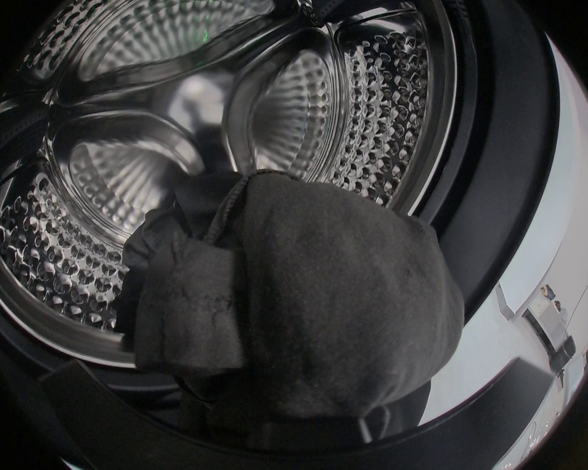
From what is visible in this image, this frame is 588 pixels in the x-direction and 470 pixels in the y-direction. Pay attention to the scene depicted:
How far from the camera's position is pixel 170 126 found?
14.2 cm

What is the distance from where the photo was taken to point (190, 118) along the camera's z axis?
14.6 cm

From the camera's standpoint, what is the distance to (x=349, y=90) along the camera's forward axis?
21.4cm

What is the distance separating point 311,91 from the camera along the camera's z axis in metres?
0.216

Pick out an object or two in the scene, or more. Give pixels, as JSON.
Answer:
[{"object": "dimpled steel drum", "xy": [381, 121]}]
